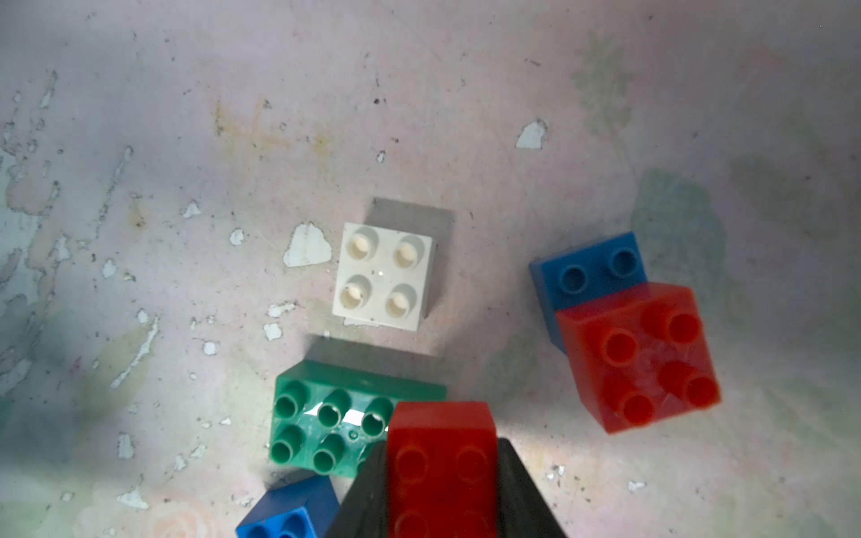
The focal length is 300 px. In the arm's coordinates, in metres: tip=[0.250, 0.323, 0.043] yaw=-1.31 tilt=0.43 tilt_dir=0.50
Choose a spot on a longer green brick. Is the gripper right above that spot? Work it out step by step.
Longer green brick: pixel (321, 420)
Going straight down, the gripper lands at: (434, 449)
Gap right in the picture ≈ -0.042 m
Gap up in the picture ≈ 0.000 m
Picture right, in the arm's axes = (cos(yaw), sin(yaw)) = (cos(-1.31), sin(-1.31)) = (0.258, -0.966)
Picture up, in the arm's axes = (-sin(yaw), cos(yaw)) = (0.966, 0.258)
Move = gap right × picture right + gap up × picture up = -0.042 × (0.258, -0.966) + 0.000 × (0.966, 0.258) = (-0.011, 0.041) m
Goal = tip + move = (0.250, 0.323) + (-0.011, 0.041) = (0.239, 0.364) m
Length of the move = √((-0.011)² + 0.041²) = 0.042 m
Lined up (within 0.02 m)? 0.042 ≥ 0.02, so no
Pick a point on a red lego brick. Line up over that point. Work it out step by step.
Red lego brick: pixel (442, 448)
Going straight down, the gripper lands at: (434, 449)
Gap right in the picture ≈ 0.004 m
Gap up in the picture ≈ 0.007 m
Picture right, in the arm's axes = (cos(yaw), sin(yaw)) = (cos(-1.31), sin(-1.31)) = (0.258, -0.966)
Picture up, in the arm's axes = (-sin(yaw), cos(yaw)) = (0.966, 0.258)
Move = gap right × picture right + gap up × picture up = 0.004 × (0.258, -0.966) + 0.007 × (0.966, 0.258) = (0.008, -0.002) m
Goal = tip + move = (0.250, 0.323) + (0.008, -0.002) = (0.258, 0.321) m
Length of the move = √(0.008² + (-0.002)²) = 0.008 m
Already lined up (within 0.02 m)? 0.008 < 0.02, so yes
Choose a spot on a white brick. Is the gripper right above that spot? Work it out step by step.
White brick: pixel (383, 277)
Going straight down, the gripper lands at: (434, 449)
Gap right in the picture ≈ -0.020 m
Gap up in the picture ≈ 0.050 m
Picture right, in the arm's axes = (cos(yaw), sin(yaw)) = (cos(-1.31), sin(-1.31)) = (0.258, -0.966)
Picture up, in the arm's axes = (-sin(yaw), cos(yaw)) = (0.966, 0.258)
Move = gap right × picture right + gap up × picture up = -0.020 × (0.258, -0.966) + 0.050 × (0.966, 0.258) = (0.043, 0.032) m
Goal = tip + move = (0.250, 0.323) + (0.043, 0.032) = (0.293, 0.355) m
Length of the move = √(0.043² + 0.032²) = 0.054 m
Lined up (within 0.02 m)? 0.054 ≥ 0.02, so no
